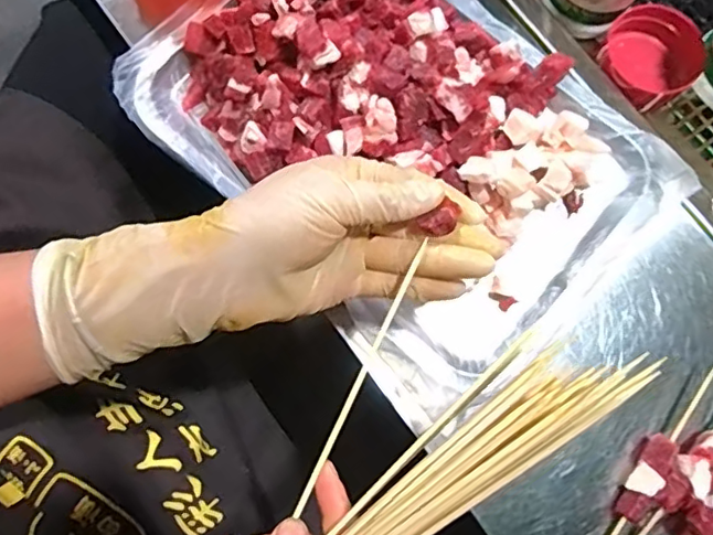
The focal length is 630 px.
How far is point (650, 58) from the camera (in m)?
0.421
